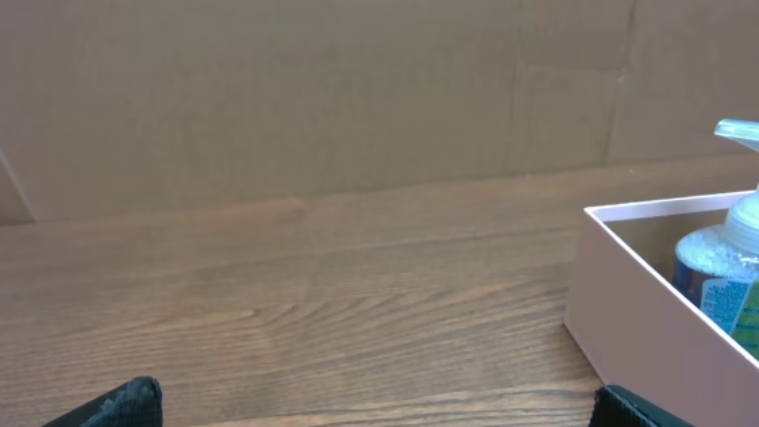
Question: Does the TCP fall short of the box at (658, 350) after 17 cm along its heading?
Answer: no

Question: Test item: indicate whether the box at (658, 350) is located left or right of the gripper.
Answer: right

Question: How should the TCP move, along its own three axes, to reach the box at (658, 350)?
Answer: right 15.0 cm, down 8.2 cm, forward 11.4 cm

